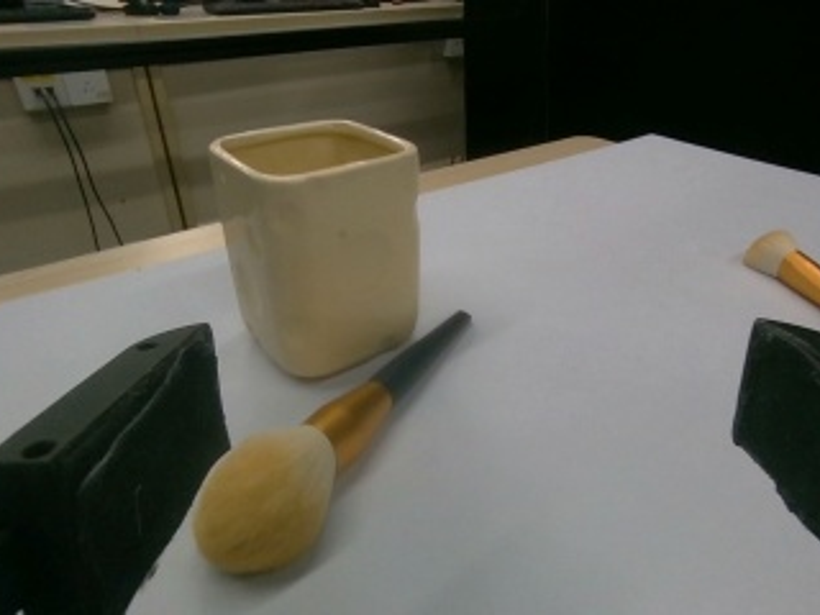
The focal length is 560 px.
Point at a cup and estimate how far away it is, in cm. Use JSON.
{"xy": [319, 178], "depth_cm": 22.9}
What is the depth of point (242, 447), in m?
0.20
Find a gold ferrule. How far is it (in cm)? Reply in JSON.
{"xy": [349, 418], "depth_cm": 23.0}
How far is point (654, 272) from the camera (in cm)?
38.4
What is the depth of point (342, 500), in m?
0.22
